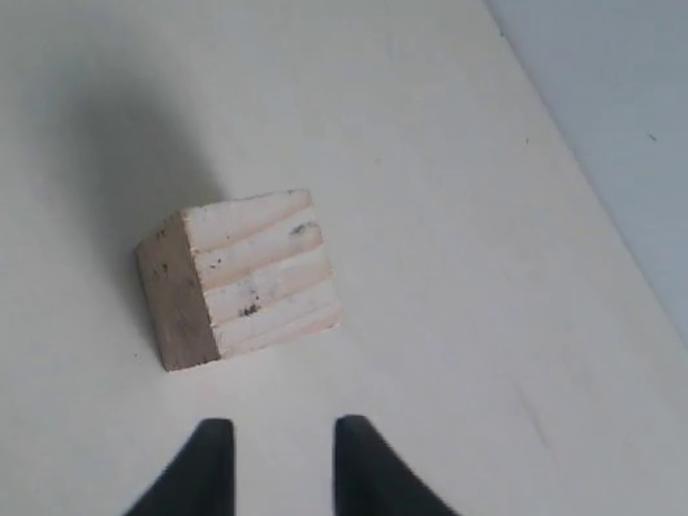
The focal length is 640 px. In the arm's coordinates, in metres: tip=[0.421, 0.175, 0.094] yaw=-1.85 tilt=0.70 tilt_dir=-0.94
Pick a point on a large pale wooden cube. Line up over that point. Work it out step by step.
Large pale wooden cube: at (234, 272)
Going straight down, the gripper lands at: (114, 434)
Offset right in the picture ≈ 0.022 m
Offset up in the picture ≈ 0.052 m
Picture right, in the arm's axes = (cos(yaw), sin(yaw)) = (cos(-1.85), sin(-1.85)) = (-0.276, -0.961)
Picture up, in the arm's axes = (-sin(yaw), cos(yaw)) = (0.961, -0.276)
Move = offset right * picture right + offset up * picture up = 0.022 * (-0.276, -0.961) + 0.052 * (0.961, -0.276) = (0.044, -0.035) m
Target = tip + move = (0.421, 0.175) + (0.044, -0.035) = (0.465, 0.140) m
Distance to move = sqrt(0.044^2 + (-0.035)^2) = 0.056 m
Lined up already (within 0.02 m)? 0.056 >= 0.02, so no
